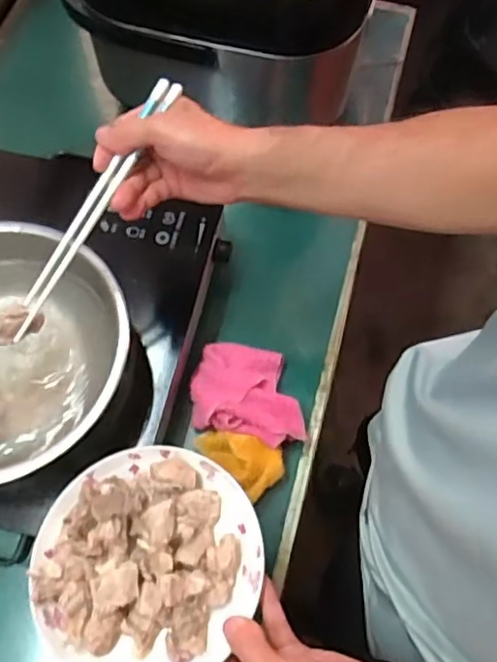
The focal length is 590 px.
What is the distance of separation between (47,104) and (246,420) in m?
0.515

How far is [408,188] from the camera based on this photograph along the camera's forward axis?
43.9 centimetres

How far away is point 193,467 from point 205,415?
9.9 cm

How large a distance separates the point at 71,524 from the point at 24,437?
0.094 metres

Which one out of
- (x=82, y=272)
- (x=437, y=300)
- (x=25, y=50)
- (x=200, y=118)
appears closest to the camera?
(x=200, y=118)

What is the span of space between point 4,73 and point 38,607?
70.4 cm

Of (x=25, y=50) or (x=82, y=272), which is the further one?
(x=25, y=50)

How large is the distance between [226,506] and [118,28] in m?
0.505

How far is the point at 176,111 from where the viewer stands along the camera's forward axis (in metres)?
0.443

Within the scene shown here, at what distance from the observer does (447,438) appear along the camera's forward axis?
361 mm

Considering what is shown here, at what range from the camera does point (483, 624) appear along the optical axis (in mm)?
302

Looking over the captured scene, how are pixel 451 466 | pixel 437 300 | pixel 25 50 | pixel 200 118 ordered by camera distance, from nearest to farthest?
pixel 451 466
pixel 200 118
pixel 25 50
pixel 437 300

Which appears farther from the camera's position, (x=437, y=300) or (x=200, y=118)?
(x=437, y=300)

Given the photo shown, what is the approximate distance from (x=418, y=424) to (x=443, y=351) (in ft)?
0.418

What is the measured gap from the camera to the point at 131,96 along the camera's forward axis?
2.403 feet

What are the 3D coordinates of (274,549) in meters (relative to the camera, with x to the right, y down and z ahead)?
(0.025, 0.210, 0.573)

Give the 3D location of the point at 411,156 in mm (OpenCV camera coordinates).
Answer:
(120, -129, 432)

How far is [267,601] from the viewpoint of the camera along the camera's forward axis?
1.485ft

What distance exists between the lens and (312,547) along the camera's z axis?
4.301 feet

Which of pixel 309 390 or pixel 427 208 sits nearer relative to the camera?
pixel 427 208

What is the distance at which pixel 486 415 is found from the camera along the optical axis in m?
0.330

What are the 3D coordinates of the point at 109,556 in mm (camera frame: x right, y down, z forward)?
(-107, 174, 464)

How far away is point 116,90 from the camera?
0.741 m
